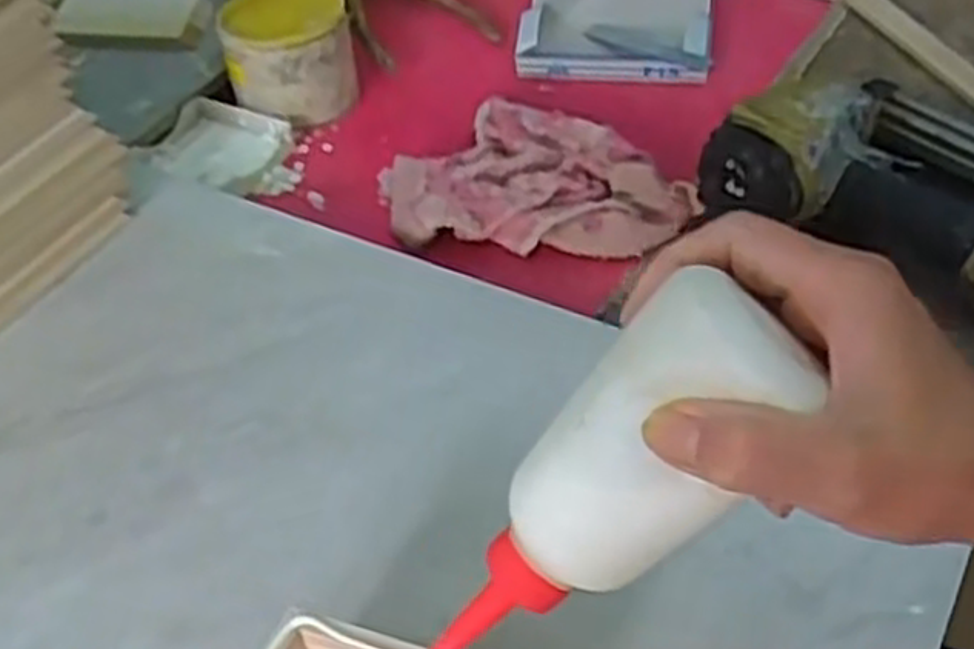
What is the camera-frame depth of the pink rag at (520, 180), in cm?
64.5
